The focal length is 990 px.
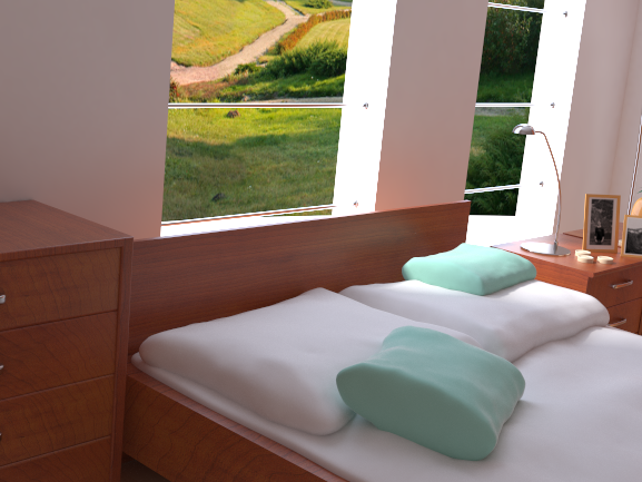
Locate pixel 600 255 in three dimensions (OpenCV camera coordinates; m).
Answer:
(0.92, 0.05, 3.26)

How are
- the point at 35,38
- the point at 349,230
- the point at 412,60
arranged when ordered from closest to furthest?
the point at 35,38 → the point at 349,230 → the point at 412,60

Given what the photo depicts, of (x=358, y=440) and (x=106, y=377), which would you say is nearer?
(x=358, y=440)

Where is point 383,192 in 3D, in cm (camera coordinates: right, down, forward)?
(21, -17, 332)

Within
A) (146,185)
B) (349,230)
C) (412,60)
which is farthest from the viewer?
(412,60)

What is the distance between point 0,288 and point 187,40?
11.1 ft

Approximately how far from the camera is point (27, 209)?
7.38 feet

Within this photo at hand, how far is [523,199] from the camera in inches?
169

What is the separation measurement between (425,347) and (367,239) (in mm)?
805

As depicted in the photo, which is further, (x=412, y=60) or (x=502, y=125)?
(x=502, y=125)

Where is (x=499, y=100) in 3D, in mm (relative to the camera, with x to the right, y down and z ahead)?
(1106, -871, 6134)

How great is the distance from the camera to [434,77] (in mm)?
3389

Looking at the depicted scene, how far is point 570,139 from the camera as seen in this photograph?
13.6ft

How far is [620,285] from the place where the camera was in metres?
3.15

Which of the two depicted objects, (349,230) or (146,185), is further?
(349,230)

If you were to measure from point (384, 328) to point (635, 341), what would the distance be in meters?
0.76

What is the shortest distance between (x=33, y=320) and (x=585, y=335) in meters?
1.52

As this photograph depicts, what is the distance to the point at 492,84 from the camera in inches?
240

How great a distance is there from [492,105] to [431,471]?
2257 mm

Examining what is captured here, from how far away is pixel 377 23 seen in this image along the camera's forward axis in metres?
3.22

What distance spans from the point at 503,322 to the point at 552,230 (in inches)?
69.5

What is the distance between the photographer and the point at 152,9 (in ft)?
8.16

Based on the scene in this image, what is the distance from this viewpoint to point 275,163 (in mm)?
5571
